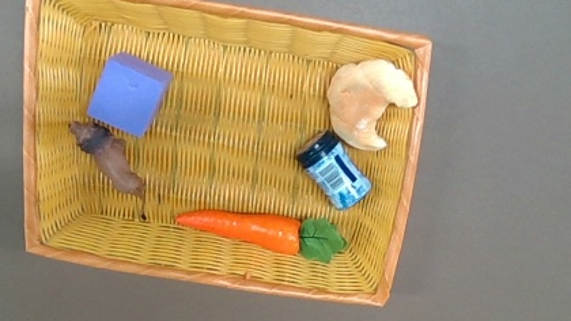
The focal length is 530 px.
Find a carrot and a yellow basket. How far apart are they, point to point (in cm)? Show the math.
Carrot: pixel (283, 234), depth ~ 57.8 cm
Yellow basket: pixel (253, 70), depth ~ 56.9 cm
Offset across the image ~ 18.2 cm
Depth offset = 57.8 - 56.9 = 0.9 cm
Total distance = sqrt(offset across the image**2 + depth offset**2) = sqrt(18.2**2 + 0.9**2) = 18.2 cm
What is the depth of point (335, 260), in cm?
59.9
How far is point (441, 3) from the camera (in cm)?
55.6
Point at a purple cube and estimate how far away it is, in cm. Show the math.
Pixel: (132, 85)
Edges: (114, 126), (143, 61)
Size in pixels = sqrt((143 - 114)**2 + (126 - 61)**2) = 71 px
Actual size ~ 7.2 cm
Depth = focal length * actual size / size in pixels = 530 * 7.2 / 71 = 53.7 cm
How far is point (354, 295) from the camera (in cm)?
56.8
